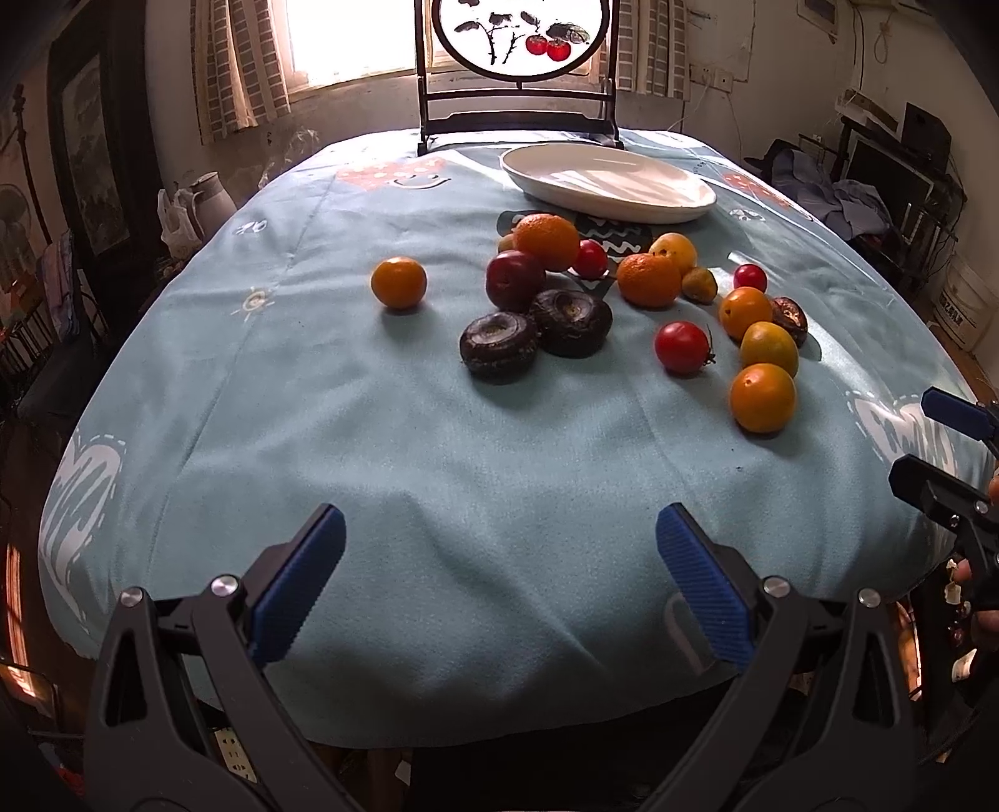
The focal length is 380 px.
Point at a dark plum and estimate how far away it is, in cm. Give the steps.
Pixel: (516, 280)
Edge pixels: (494, 305), (531, 255)
Apparent size = √((531 − 494)² + (305 − 255)²) = 62 px
Physical size ≈ 3.9 cm
Distance = focal length × physical size / apparent size = 380 × 3.9 / 62 = 23.9 cm
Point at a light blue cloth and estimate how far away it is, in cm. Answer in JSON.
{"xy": [375, 438], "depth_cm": 17.3}
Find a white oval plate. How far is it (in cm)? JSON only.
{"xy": [609, 183], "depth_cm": 41.5}
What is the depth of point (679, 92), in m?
0.828
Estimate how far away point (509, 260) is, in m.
0.223
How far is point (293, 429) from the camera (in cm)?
17.6
